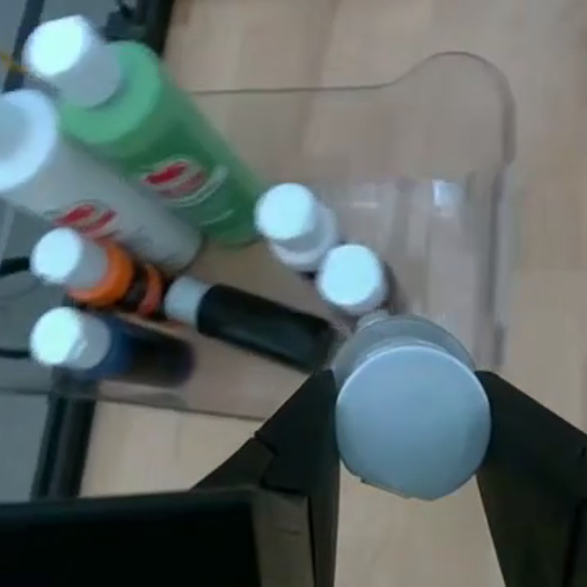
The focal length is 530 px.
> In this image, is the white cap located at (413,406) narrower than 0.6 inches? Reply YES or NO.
NO
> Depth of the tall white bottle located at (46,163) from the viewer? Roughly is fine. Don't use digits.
eight inches
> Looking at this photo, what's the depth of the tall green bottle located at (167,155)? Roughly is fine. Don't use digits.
nine inches
